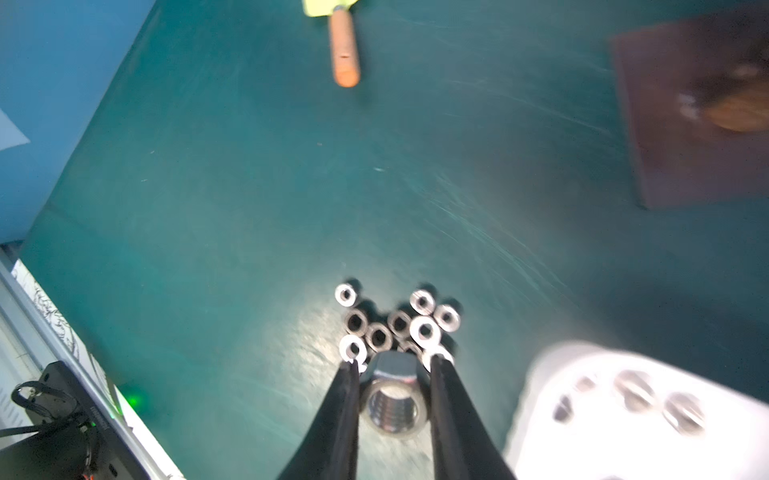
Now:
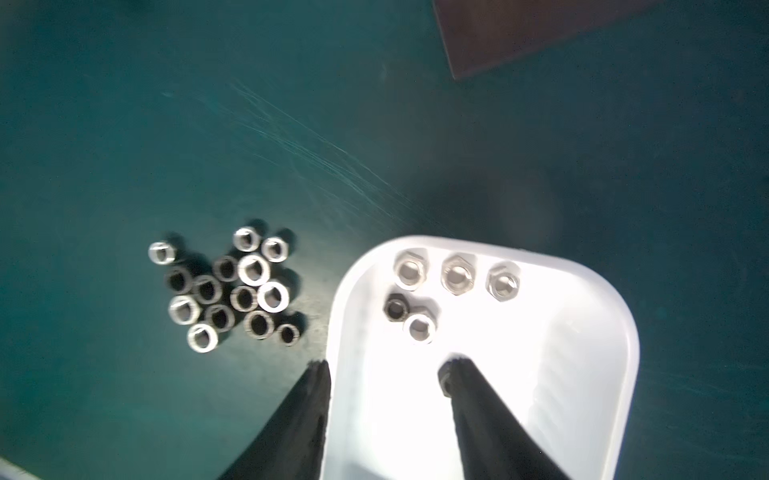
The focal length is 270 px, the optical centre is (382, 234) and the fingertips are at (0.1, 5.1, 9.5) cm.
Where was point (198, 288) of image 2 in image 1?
[371, 334]
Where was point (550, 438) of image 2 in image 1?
out of view
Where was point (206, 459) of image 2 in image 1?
out of view
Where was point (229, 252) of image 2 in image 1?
[400, 307]
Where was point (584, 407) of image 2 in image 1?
out of view
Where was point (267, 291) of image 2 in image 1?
[433, 354]
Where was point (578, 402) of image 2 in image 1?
out of view
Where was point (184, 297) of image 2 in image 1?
[356, 337]
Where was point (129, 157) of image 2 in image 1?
[334, 212]
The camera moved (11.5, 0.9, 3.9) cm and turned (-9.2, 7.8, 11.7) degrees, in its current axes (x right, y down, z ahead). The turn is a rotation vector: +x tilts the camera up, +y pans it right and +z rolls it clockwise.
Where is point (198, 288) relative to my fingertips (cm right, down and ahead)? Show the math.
Same point in image 1: (371, 334)
Lens distortion: small
Without the rotation = (371, 334) rotated by (9.2, -7.8, -11.7) degrees = (351, 292)
Disparity in x = 351 - 198 = 153 px
Pixels from centre = 351 - 382 = -31 px
Depth = (focal length × move right - pixels from centre × move ahead) / disparity = (270 × 11.5 - (-31) × 3.9) / 153 = (3105 - (-120.9)) / 153 = 3225.9 / 153 = 21.1 cm
Right of the camera ≈ -14.5 cm
Down from the camera ≈ 3.9 cm
Offset = (right, down, depth) - fingertips = (-14.5, 3.9, 21.1) - (0.1, 5.1, 9.5) = (-14.6, -1.2, 11.6) cm
Between the fingers? no
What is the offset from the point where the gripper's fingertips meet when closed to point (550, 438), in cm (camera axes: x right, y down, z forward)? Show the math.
Same point in image 1: out of view, so can't triangulate
Estimated depth ≈ 19.5 cm
Right of the camera ≈ 12.2 cm
Down from the camera ≈ 13.8 cm
Offset = (right, down, depth) - fingertips = (12.2, 13.8, 19.5) - (0.1, 5.1, 9.5) = (12.1, 8.7, 10.0) cm
Between the fingers? no
